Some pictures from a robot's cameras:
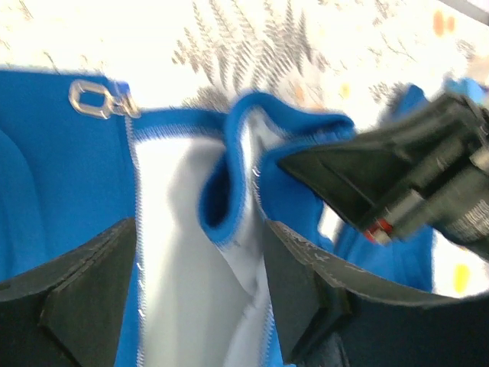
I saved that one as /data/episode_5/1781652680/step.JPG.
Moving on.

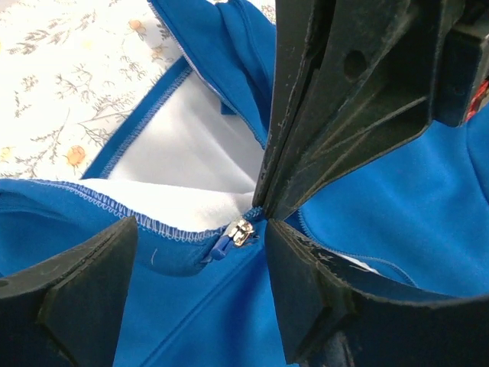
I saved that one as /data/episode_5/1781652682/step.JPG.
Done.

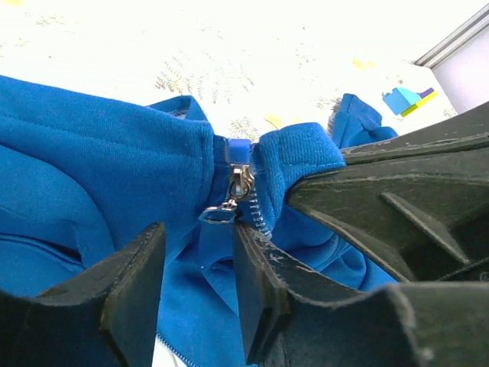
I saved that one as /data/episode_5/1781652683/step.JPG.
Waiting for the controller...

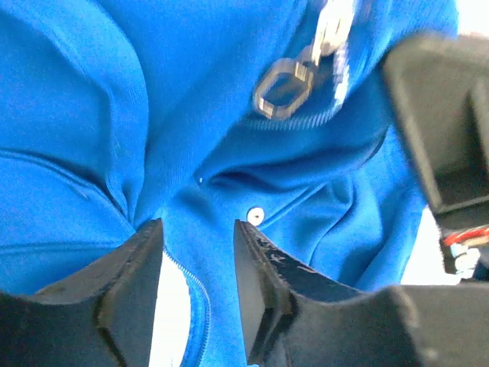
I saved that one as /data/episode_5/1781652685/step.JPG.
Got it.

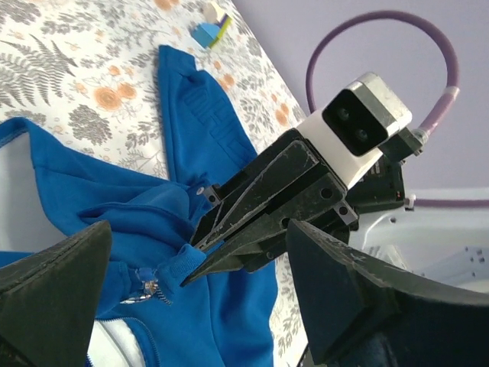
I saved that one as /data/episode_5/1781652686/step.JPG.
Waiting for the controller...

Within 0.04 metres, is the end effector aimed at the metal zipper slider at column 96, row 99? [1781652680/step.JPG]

Nope

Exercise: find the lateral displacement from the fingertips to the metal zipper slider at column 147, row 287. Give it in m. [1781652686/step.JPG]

0.031 metres left

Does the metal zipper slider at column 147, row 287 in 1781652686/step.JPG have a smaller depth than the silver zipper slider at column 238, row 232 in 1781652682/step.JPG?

Nope

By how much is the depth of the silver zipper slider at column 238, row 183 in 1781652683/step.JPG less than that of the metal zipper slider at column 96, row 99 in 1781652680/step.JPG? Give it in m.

0.081 metres

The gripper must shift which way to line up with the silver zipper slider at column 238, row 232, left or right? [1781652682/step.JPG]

Right

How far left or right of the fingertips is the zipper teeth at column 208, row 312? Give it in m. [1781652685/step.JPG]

0.006 metres right

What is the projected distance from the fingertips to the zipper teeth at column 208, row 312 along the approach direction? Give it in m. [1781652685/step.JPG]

About 0.020 metres

